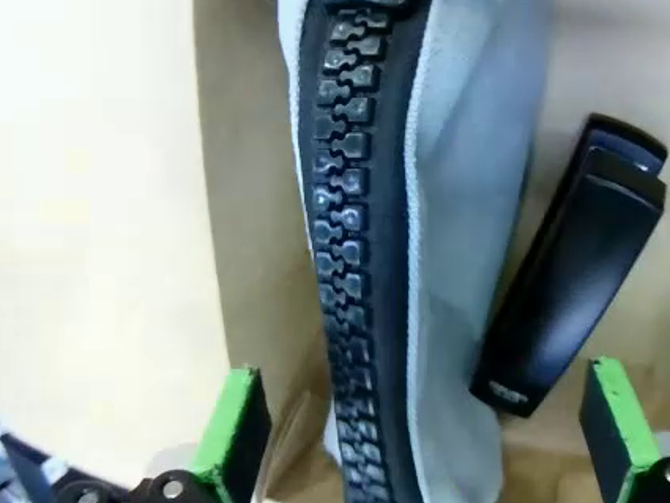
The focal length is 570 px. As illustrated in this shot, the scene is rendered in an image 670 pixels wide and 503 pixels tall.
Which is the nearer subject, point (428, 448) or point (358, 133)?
point (358, 133)

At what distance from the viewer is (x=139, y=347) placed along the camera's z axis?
0.211 m

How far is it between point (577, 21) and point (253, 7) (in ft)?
0.373

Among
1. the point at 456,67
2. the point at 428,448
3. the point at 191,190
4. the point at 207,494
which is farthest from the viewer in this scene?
the point at 191,190

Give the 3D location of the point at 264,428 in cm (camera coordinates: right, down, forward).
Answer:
(-1.9, 4.6, 14.4)

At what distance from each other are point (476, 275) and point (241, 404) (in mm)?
85

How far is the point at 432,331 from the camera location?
0.514ft

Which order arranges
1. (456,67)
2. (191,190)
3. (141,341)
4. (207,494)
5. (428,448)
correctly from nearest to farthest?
(207,494), (456,67), (428,448), (191,190), (141,341)

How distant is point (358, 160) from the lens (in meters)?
0.124

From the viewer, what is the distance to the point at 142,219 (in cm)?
18.7

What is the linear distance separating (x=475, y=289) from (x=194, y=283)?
9.3cm

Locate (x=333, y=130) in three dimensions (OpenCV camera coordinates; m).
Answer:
(-0.001, -0.027, 0.125)

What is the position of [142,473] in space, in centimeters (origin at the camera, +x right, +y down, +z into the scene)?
(-9.0, 10.2, 24.2)

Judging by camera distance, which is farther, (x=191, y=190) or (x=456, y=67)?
(x=191, y=190)

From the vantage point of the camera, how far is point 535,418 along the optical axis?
0.250m

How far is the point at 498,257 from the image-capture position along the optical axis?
0.188 meters

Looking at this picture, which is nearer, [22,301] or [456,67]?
[456,67]

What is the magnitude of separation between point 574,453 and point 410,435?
0.474 feet

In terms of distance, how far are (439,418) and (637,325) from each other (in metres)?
0.108

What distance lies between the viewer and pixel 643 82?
17.8 cm

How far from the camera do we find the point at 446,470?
0.163 metres

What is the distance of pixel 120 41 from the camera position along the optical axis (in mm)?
163

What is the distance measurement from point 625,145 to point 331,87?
0.376 ft
